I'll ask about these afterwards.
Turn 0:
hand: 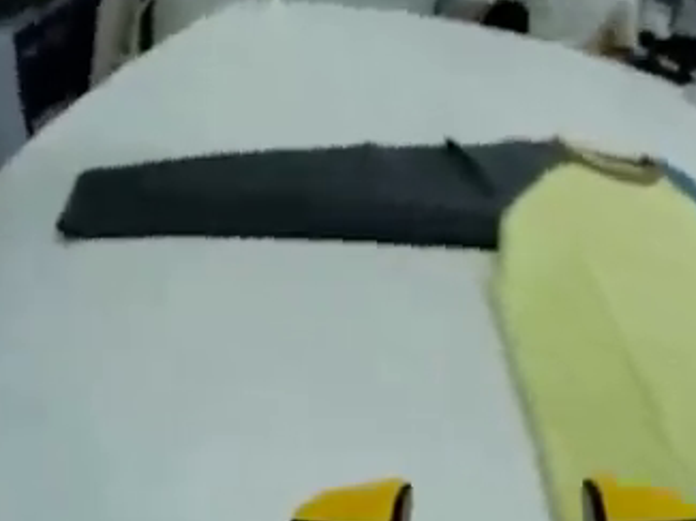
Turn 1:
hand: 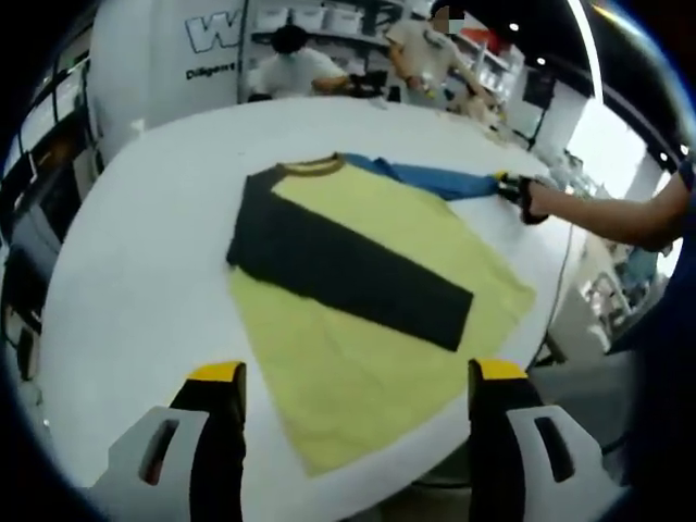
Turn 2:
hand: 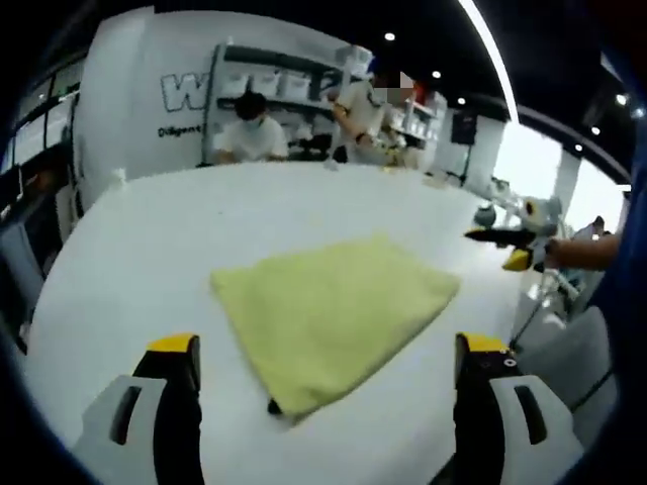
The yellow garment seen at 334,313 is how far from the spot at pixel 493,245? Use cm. Going straight from the spot at pixel 493,245 to the yellow garment seen at 334,313 covers 70 centimeters.
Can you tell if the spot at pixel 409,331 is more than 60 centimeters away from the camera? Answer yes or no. no
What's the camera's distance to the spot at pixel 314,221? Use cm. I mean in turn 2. Looking through the camera, the spot at pixel 314,221 is about 51 centimeters away.
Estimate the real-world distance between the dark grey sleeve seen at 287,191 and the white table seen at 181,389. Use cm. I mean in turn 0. The 3D distance between the dark grey sleeve seen at 287,191 and the white table seen at 181,389 comes to 17 centimeters.
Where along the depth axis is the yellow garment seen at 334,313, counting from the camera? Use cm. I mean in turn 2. The distance between the lens and the yellow garment seen at 334,313 is 27 centimeters.
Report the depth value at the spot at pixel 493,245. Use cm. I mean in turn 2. From where the picture was taken, the spot at pixel 493,245 is about 62 centimeters away.
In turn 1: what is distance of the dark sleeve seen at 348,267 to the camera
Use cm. Measured from the camera, the dark sleeve seen at 348,267 is 27 centimeters away.
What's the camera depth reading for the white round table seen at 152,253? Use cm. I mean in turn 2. From where the picture was taken, the white round table seen at 152,253 is about 30 centimeters away.
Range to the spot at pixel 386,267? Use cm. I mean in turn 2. Seen from the camera, the spot at pixel 386,267 lies at a depth of 39 centimeters.
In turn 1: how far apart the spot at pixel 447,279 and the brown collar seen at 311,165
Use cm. A straight line from the spot at pixel 447,279 to the brown collar seen at 311,165 would be 31 centimeters long.
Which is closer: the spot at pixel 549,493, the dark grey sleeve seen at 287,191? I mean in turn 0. For the spot at pixel 549,493 versus the dark grey sleeve seen at 287,191, closer to the camera is the spot at pixel 549,493.
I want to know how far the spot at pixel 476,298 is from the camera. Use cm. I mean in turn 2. The depth of the spot at pixel 476,298 is 34 centimeters.
